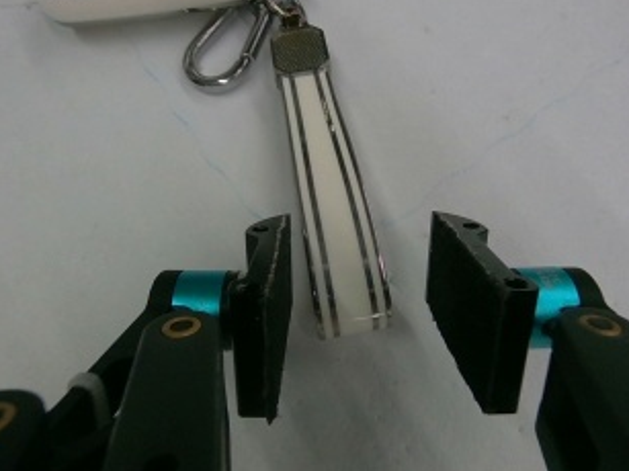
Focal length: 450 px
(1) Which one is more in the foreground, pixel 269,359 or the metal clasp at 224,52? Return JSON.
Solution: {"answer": "pixel 269,359"}
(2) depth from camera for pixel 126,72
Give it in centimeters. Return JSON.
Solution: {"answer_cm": 13.9}
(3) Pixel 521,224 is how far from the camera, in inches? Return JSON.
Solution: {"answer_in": 4.8}
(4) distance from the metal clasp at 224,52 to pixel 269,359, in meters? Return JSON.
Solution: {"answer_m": 0.106}
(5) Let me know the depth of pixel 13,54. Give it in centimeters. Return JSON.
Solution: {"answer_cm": 14.2}
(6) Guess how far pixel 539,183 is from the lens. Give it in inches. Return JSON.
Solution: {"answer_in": 4.9}
